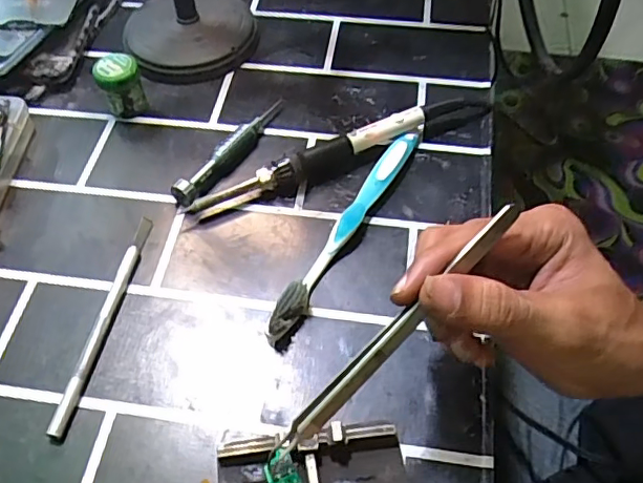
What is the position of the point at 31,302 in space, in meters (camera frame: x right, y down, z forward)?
(-0.173, 0.037, 0.345)

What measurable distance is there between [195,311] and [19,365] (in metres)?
0.10

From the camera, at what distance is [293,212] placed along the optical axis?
38.1cm

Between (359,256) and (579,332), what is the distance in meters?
0.15

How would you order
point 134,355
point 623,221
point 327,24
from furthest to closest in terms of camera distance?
point 623,221 → point 327,24 → point 134,355

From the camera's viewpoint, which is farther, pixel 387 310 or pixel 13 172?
pixel 13 172

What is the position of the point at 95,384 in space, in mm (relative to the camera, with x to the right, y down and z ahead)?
(-122, 78, 314)

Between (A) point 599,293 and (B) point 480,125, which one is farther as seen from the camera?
(B) point 480,125

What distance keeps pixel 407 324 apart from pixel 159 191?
21.9cm

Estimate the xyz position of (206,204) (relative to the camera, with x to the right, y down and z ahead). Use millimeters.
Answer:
(-74, -24, 370)

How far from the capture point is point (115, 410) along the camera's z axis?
11.99 inches

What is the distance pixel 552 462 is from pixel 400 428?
0.867 feet

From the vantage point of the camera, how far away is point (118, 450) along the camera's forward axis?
294 mm

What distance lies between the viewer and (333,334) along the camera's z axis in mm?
330

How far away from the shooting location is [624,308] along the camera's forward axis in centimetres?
24.8

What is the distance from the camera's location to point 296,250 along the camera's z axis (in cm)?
36.2

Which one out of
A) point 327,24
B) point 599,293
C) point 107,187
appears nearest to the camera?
point 599,293

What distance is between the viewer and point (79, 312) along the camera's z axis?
0.34m

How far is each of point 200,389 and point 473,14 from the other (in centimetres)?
43.9

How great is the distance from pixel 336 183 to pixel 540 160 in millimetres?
1172

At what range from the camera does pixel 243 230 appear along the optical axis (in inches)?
14.60

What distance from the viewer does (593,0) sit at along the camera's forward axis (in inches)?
78.88

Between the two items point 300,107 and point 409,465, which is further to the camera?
point 300,107
